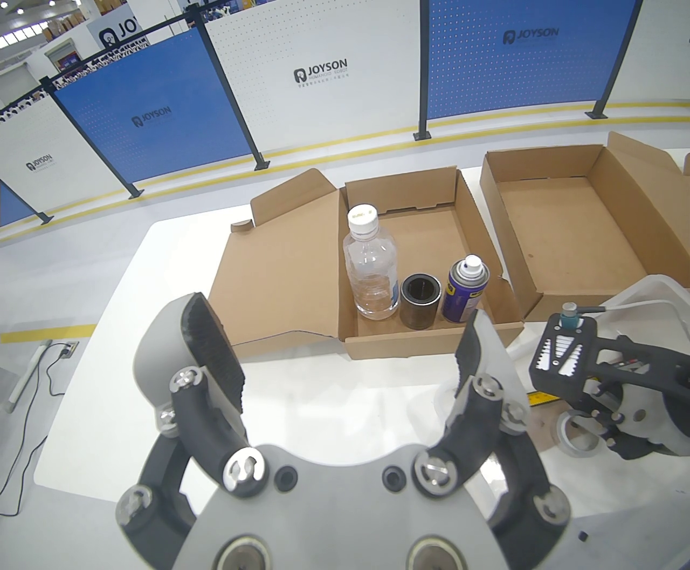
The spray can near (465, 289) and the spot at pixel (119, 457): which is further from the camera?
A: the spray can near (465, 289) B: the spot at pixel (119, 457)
B
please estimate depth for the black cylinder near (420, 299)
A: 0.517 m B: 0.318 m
B
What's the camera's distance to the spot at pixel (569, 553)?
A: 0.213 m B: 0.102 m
A
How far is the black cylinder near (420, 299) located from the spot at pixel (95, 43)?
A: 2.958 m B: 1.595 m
A
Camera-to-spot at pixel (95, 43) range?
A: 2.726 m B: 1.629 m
B
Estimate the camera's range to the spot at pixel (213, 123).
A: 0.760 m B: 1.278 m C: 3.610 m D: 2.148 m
D
